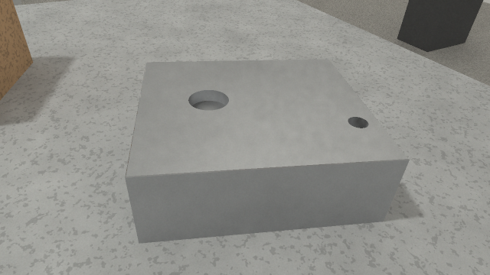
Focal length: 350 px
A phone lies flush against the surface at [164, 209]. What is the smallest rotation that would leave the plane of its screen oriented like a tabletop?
Approx. 90°
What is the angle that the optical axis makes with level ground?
Approx. 36°
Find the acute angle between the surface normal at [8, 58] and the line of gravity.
Approx. 90°
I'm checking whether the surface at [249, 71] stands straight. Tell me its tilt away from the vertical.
Approx. 90°
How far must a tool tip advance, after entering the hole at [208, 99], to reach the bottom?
Approx. 0.9 cm
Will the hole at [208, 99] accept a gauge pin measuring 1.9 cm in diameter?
Yes
